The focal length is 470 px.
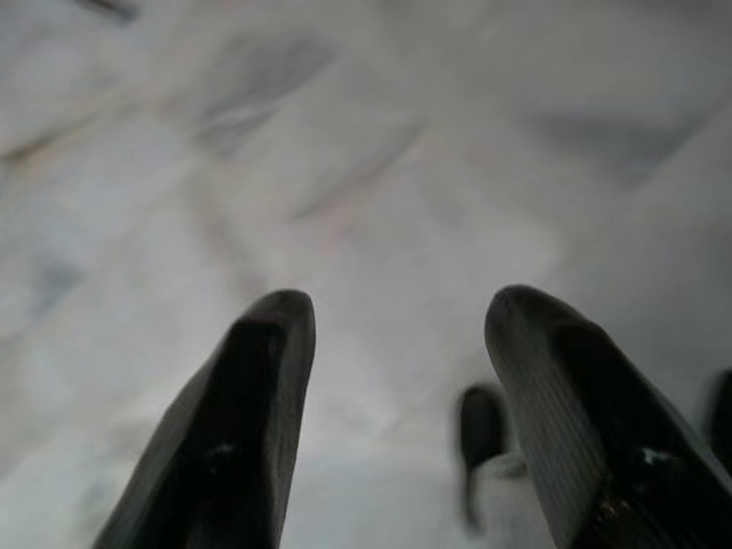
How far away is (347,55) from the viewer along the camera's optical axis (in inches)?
30.90

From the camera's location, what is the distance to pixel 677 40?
0.827 m

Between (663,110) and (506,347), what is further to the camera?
(663,110)

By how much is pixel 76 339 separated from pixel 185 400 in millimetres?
898

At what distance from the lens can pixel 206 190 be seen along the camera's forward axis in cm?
79.0

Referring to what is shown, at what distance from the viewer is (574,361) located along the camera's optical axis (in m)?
0.068

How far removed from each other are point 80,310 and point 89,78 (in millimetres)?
416

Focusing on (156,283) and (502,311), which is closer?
(502,311)

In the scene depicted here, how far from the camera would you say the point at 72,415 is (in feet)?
2.653

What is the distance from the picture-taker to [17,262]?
843 mm

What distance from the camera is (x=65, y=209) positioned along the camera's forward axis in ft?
2.729

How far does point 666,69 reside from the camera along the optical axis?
0.824 m

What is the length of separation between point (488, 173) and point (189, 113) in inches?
20.43

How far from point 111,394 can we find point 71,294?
18.9cm

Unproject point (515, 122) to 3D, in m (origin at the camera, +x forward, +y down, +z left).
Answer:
(0.797, -0.256, -0.250)

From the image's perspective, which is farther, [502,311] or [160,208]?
[160,208]

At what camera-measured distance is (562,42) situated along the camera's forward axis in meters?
0.813

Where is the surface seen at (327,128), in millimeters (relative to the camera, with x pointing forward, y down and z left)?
(777, -240, 67)

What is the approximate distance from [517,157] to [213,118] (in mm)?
519

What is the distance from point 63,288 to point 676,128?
1.112 meters

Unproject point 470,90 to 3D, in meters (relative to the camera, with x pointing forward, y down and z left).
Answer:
(0.791, -0.308, -0.173)
